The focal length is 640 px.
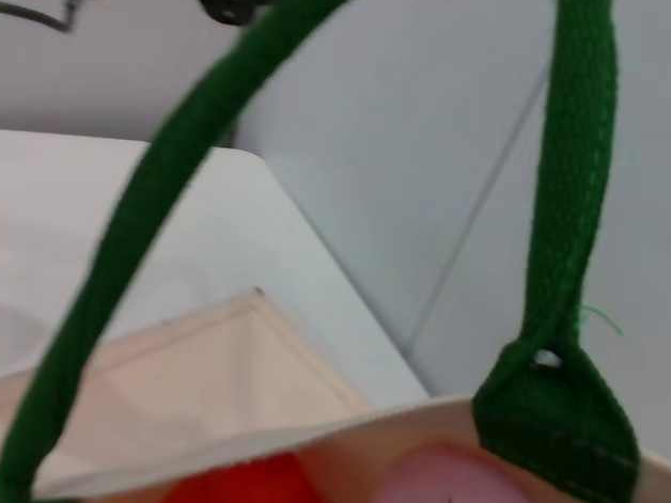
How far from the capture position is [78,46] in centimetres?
58.8

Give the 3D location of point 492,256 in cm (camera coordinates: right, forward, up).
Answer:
(9.8, 40.5, -0.3)

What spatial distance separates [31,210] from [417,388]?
0.31m

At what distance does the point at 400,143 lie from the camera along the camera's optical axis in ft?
1.57

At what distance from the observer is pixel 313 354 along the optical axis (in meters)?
0.44

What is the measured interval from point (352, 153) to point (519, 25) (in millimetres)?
184

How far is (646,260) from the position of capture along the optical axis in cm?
31.9

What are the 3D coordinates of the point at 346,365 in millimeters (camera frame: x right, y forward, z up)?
(8, 439, -78)

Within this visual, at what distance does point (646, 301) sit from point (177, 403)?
0.25 meters

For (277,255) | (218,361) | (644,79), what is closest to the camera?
(644,79)

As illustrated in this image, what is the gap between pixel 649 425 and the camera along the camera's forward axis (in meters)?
0.32

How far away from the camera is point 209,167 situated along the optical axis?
0.62 meters

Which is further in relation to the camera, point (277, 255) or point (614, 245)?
point (277, 255)

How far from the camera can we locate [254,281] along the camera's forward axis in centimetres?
48.9

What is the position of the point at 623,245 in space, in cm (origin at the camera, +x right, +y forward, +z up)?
(14.6, 33.0, 0.3)

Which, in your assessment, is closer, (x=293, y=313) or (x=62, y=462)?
(x=62, y=462)

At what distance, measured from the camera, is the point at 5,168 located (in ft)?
1.71

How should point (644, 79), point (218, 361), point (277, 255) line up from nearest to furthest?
1. point (644, 79)
2. point (218, 361)
3. point (277, 255)

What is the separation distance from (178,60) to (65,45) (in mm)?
104

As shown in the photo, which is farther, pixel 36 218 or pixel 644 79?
pixel 36 218

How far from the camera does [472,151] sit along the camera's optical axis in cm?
41.6

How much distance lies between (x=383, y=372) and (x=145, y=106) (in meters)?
0.38

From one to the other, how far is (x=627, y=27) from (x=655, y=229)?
101 mm
